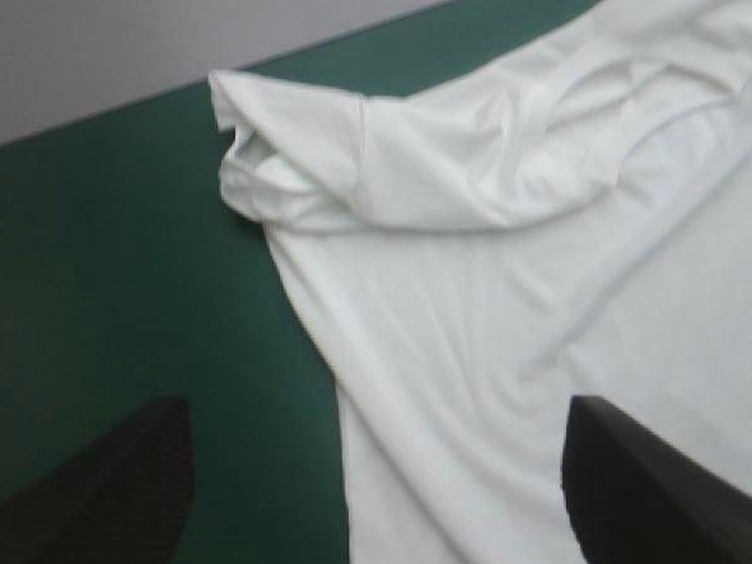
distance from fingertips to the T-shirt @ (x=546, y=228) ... 0.378 m
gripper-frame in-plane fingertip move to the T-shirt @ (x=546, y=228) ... right: 0.129 m / down: 0.063 m
